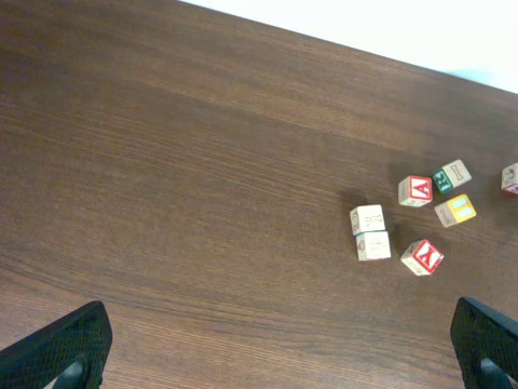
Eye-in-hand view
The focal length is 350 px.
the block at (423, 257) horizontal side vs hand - right
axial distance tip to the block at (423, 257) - 10.5in
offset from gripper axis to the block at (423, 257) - right 6.5in, down 6.9in
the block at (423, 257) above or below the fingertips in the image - above
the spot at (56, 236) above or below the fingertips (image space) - above
